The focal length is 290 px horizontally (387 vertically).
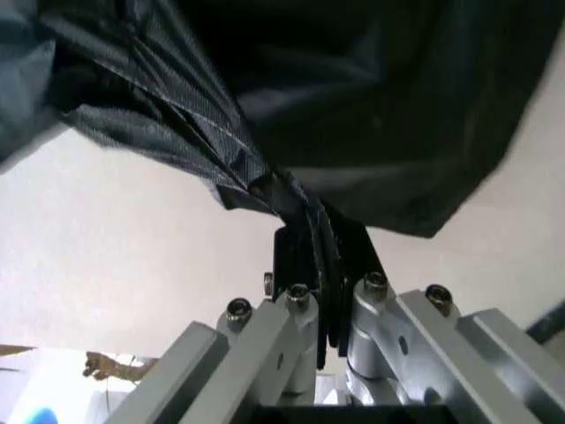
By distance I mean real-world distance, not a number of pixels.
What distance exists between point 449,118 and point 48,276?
0.525 m

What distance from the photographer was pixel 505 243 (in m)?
0.393

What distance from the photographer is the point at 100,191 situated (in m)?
0.332

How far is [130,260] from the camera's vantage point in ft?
1.330

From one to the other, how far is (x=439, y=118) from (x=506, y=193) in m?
0.200

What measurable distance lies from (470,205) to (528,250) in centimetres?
13.8

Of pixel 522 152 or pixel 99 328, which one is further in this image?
pixel 99 328

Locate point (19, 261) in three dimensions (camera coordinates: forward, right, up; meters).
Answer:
(0.392, -0.359, -0.049)

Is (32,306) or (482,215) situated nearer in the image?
(482,215)

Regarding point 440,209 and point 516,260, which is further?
point 516,260

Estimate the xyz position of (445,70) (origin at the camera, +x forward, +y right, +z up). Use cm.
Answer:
(20.1, 11.7, 7.6)

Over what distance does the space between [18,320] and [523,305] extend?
0.861 metres

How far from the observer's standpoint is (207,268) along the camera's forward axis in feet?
1.377

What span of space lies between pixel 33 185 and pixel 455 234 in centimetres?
52.1

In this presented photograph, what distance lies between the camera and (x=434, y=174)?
0.230 metres

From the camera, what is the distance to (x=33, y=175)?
0.316 meters

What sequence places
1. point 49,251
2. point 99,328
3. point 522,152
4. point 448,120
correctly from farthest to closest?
point 99,328
point 49,251
point 522,152
point 448,120

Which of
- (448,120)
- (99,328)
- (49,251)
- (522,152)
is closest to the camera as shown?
(448,120)

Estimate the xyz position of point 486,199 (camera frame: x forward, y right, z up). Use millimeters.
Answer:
(345, 252, 13)

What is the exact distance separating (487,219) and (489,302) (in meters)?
0.181

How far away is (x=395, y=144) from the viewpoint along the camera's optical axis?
21.8cm

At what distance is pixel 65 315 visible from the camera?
481mm

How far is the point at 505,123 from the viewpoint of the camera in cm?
22.9
